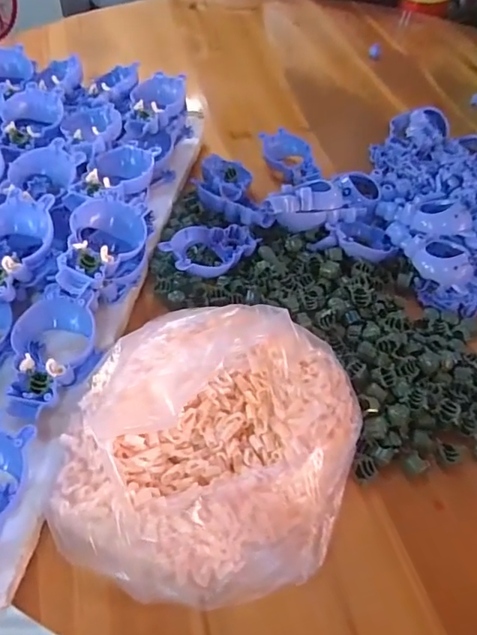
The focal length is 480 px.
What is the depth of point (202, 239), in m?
0.455
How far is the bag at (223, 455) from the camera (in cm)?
35.0
